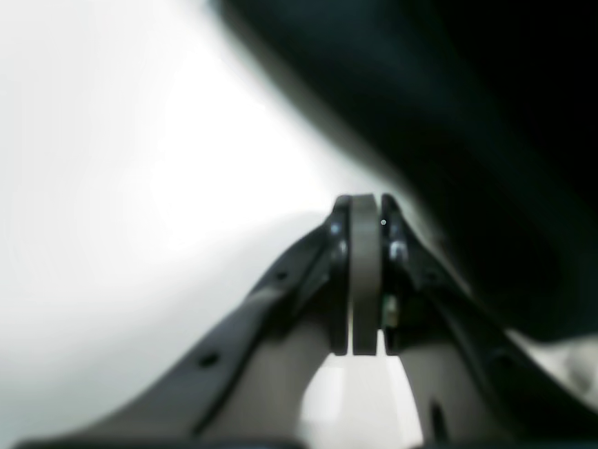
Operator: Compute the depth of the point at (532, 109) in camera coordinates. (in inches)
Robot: That's 5.5 inches.
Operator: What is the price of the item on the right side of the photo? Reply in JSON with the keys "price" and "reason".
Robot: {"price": null, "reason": "The photo does not show what the item costs."}
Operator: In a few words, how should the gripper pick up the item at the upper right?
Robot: Pinch its edge gently.
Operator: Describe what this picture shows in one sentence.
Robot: A dark gripper points toward a blurry dark item lying on a plain white surface.
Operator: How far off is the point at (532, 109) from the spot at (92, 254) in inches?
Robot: approx 6.7 inches
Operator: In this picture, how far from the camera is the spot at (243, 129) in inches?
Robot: It's 5.3 inches away.
